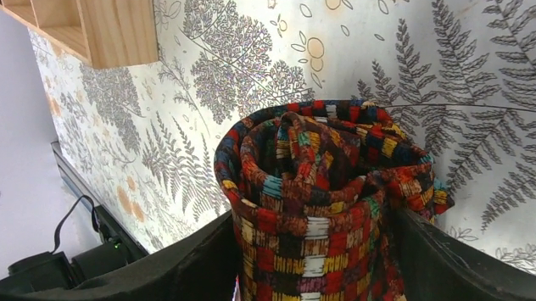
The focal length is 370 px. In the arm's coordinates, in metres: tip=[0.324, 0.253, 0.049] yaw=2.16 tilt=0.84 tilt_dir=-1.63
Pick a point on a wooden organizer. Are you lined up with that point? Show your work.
Wooden organizer: at (80, 0)
Going straight down, the gripper lands at: (380, 178)
Error right in the picture ≈ -0.200 m
Error up in the picture ≈ 0.084 m
Picture right, in the arm's axes = (cos(yaw), sin(yaw)) = (cos(2.16), sin(2.16)) = (-0.556, 0.831)
Picture up, in the arm's axes = (-sin(yaw), cos(yaw)) = (-0.831, -0.556)
Move = error right × picture right + error up × picture up = -0.200 × (-0.556, 0.831) + 0.084 × (-0.831, -0.556) = (0.041, -0.213) m
Goal = tip + move = (0.324, 0.253) + (0.041, -0.213) = (0.365, 0.040) m
Length of the move = √(0.041² + (-0.213)²) = 0.217 m
Lined up (within 0.02 m)? 0.217 ≥ 0.02, so no
